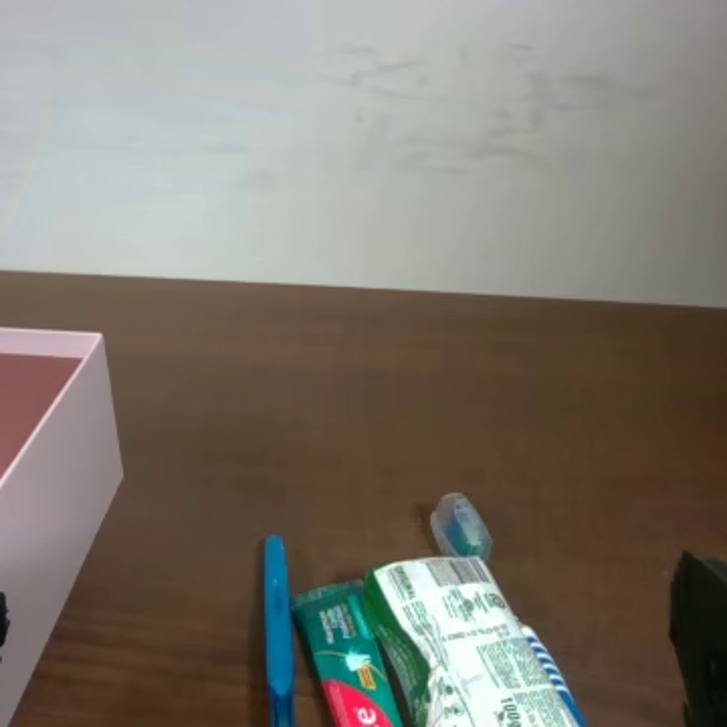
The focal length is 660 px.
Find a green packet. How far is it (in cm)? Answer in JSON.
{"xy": [336, 633], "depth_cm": 27.2}
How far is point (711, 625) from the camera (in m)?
0.08
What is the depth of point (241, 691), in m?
0.26
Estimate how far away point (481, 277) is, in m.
0.61
